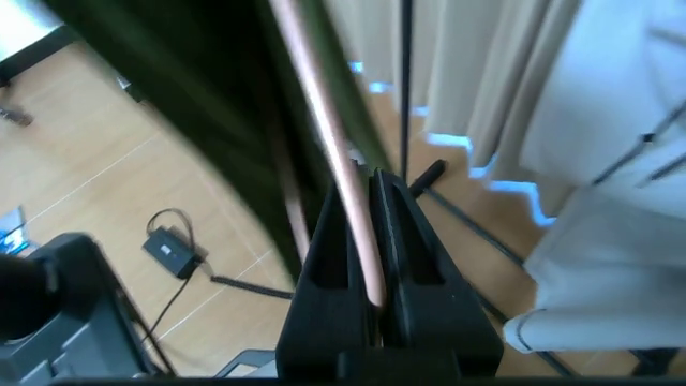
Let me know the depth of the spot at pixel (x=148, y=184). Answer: 1372 millimetres
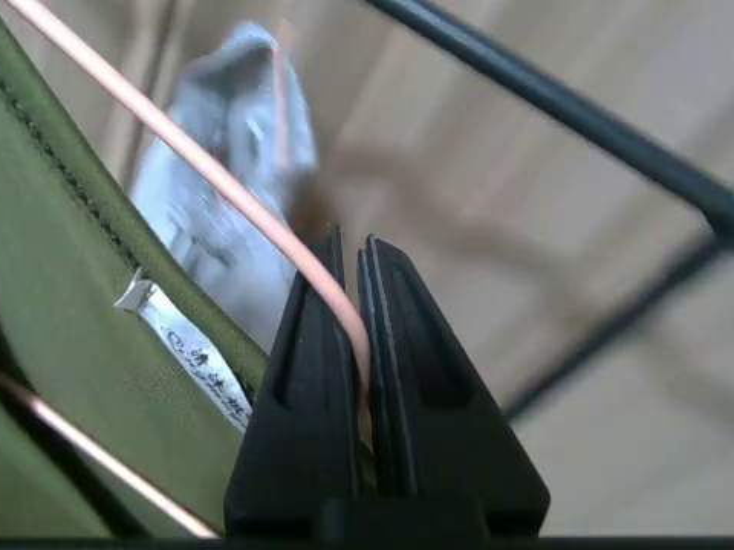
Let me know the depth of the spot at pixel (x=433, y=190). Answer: 616 millimetres
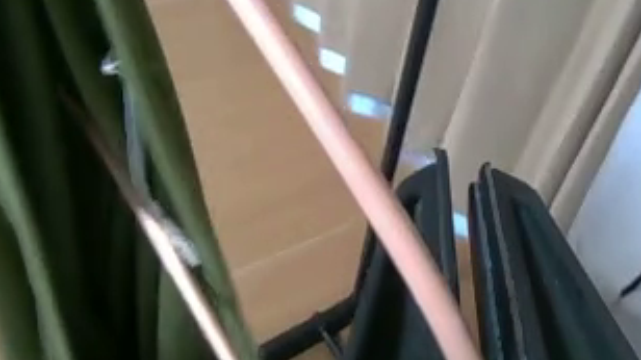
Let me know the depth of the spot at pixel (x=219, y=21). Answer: 1648 millimetres
